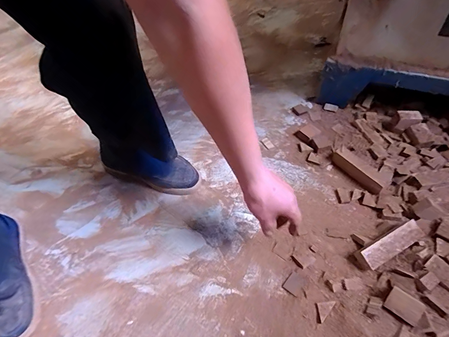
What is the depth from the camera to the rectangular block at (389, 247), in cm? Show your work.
Edge pixels: (359, 264), (420, 227)
Real size across the view ≈ 13.2 cm
Size in the image = √((420 − 359)² + (264 − 227)²) = 71 px
Focal length ≈ 290 px
Depth = focal length × real size / size in the image = 290 × 13.2 / 71 = 53.9 cm
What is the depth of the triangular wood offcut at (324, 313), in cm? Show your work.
Edge pixels: (322, 302), (322, 323)
Real size across the view ≈ 3.7 cm
Size in the image = 323 − 302 = 21 px
Depth = focal length × real size / size in the image = 290 × 3.7 / 21 = 51.1 cm
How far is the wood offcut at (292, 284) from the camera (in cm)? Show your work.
Edge pixels: (302, 275), (289, 292)
Real size across the view ≈ 4.0 cm
Size in the image = √((302 − 289)² + (292 − 275)²) = 21 px
Depth = focal length × real size / size in the image = 290 × 4.0 / 21 = 55.2 cm
